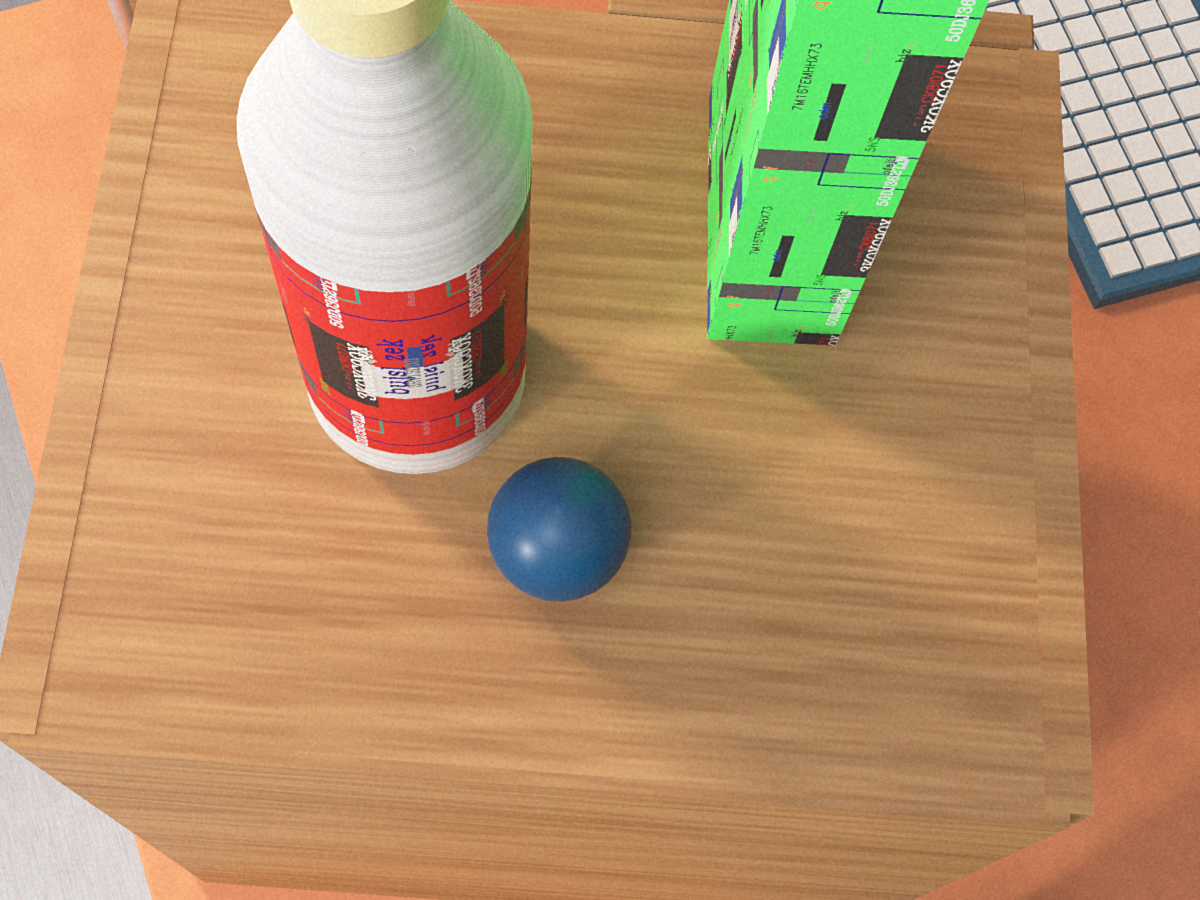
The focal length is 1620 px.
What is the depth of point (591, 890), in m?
0.636
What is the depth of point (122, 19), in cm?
69.8
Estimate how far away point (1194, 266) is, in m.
0.826
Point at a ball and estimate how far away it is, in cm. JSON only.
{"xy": [559, 529], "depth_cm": 41.4}
